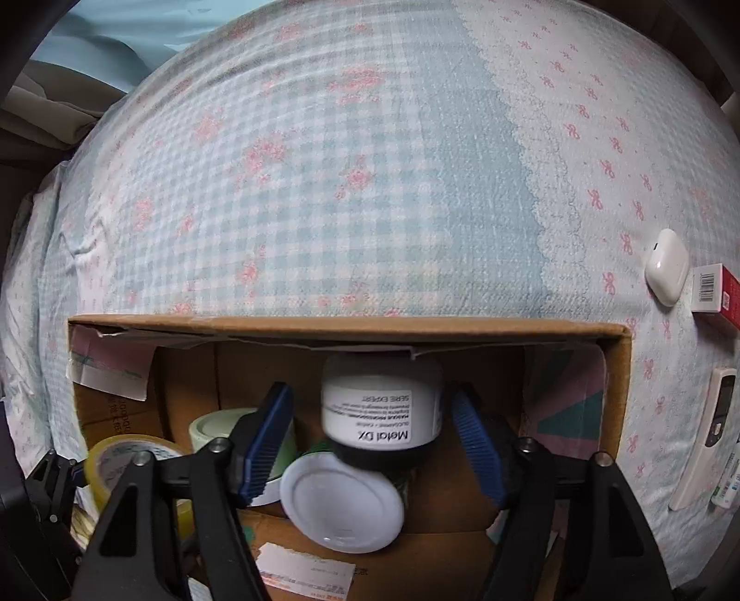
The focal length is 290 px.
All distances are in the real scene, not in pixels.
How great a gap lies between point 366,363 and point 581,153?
231mm

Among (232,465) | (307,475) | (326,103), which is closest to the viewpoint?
(232,465)

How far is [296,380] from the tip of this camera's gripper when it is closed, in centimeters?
7.8

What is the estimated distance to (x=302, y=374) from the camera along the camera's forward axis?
186mm

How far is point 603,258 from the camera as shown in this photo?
151 millimetres

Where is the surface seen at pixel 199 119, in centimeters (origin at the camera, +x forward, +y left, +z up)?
(22.8, 20.2, 23.2)

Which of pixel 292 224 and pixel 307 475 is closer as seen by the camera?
pixel 307 475

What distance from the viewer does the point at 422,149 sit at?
17.9 cm

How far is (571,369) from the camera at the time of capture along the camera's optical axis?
3.67 inches

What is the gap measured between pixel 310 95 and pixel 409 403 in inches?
10.35

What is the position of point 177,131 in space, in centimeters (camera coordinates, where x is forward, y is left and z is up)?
(23.6, 24.2, 23.0)

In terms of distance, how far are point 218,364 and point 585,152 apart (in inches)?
13.62

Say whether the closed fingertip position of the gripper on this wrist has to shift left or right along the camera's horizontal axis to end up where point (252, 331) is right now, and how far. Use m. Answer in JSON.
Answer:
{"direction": "left", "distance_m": 0.040}

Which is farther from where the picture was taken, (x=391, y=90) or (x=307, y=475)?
(x=391, y=90)

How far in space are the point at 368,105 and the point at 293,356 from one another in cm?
20.8

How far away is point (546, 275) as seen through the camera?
0.529 ft

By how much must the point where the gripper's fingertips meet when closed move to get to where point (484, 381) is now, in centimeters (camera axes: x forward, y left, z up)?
(3.4, -7.0, -0.5)

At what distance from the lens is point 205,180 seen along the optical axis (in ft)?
0.718

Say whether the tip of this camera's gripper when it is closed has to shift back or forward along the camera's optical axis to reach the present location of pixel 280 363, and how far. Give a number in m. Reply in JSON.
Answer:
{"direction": "forward", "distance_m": 0.060}

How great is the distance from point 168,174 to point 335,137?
0.207 meters

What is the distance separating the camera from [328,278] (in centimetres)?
19.0

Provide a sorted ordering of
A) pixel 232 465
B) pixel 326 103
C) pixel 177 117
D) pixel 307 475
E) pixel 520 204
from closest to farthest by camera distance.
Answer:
pixel 232 465 → pixel 307 475 → pixel 520 204 → pixel 326 103 → pixel 177 117

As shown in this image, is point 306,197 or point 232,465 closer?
point 232,465

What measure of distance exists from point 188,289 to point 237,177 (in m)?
0.109

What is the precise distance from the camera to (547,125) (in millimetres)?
157

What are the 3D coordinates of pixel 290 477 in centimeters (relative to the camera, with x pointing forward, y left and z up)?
(13.5, 4.4, -9.0)

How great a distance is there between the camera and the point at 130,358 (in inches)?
7.21
